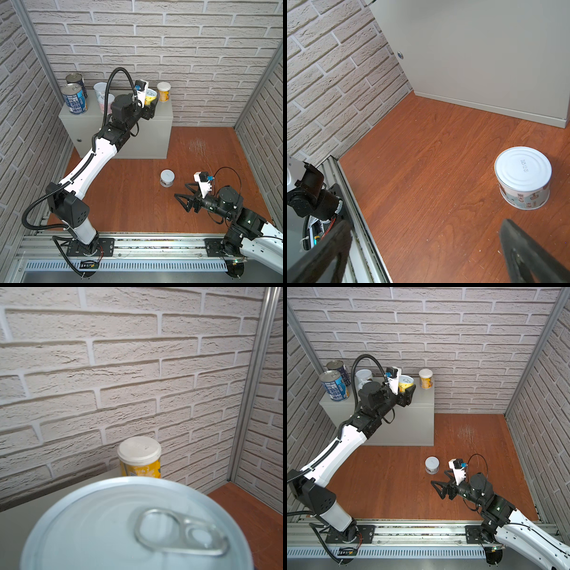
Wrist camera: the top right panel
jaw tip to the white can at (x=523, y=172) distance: 21 cm
